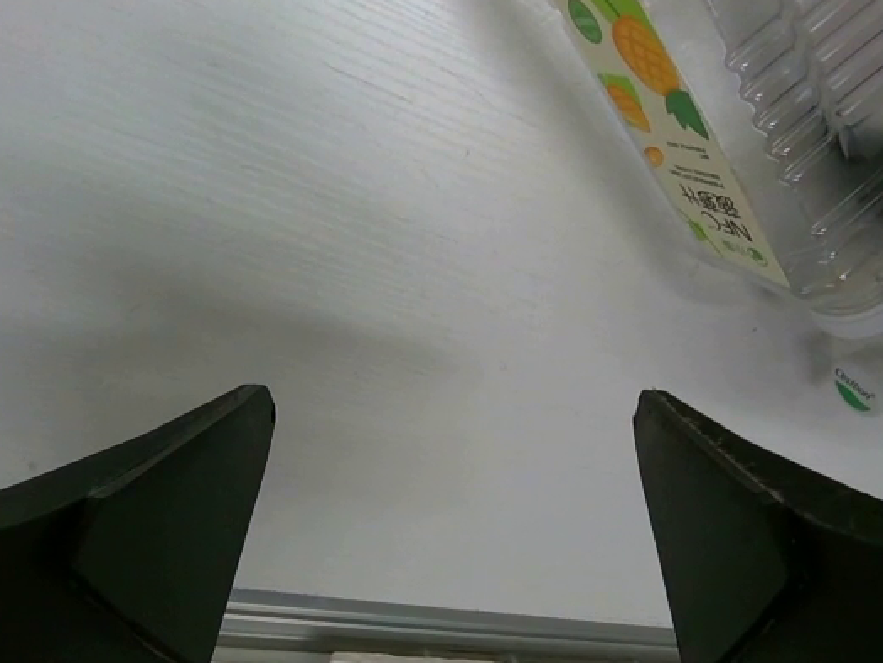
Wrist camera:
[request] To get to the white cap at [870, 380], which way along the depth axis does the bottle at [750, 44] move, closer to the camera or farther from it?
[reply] farther
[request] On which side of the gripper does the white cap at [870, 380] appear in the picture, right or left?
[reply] right
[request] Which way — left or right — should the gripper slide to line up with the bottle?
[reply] right
